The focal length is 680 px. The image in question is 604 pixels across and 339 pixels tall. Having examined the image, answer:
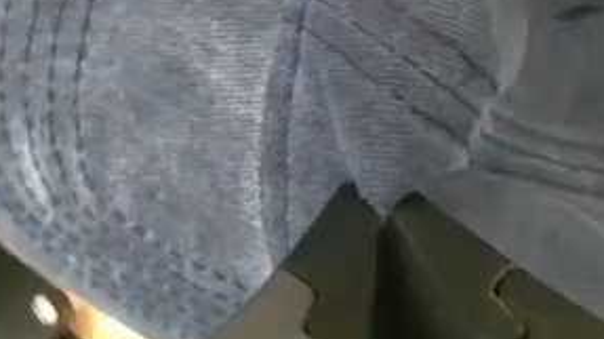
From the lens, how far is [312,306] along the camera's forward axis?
68mm

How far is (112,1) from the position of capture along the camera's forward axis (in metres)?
0.13

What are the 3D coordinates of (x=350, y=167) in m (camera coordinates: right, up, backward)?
(0.008, 0.001, -0.114)

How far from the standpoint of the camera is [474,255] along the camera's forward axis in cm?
8.0

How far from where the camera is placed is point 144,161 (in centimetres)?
13.1

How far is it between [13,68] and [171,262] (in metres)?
0.05

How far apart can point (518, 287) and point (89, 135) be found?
3.62 inches

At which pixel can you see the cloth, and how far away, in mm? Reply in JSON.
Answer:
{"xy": [373, 171], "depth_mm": 113}

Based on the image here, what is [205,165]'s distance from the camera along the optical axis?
125 millimetres

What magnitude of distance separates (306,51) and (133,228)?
5.1cm

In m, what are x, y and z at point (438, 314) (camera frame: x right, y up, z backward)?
(0.014, -0.015, -0.073)

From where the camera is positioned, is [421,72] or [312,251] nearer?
[312,251]

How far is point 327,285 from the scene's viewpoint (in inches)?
2.86

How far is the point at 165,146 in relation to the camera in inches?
5.06

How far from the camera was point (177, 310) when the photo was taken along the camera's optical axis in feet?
0.45

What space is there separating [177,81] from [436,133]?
48mm
